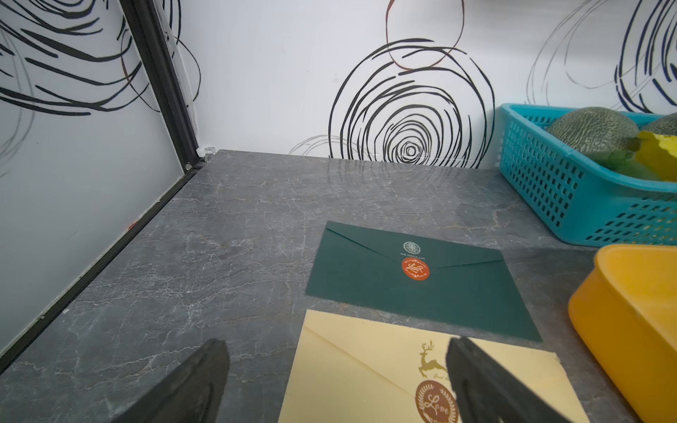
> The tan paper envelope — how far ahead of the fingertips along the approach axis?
That'd be 5.4 centimeters.
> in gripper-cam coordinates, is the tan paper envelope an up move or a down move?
Shift down, then it points at the tan paper envelope.
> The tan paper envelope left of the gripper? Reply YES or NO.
NO.
